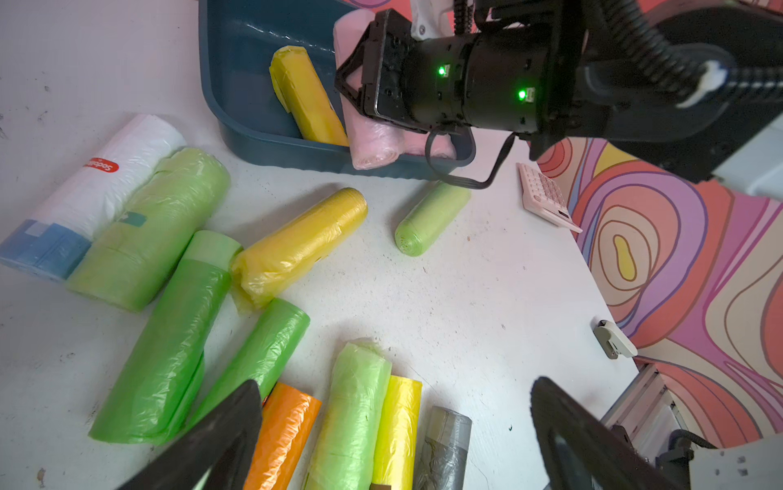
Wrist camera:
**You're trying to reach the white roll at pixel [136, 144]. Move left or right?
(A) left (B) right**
A

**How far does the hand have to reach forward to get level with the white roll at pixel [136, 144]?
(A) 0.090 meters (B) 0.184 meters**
B

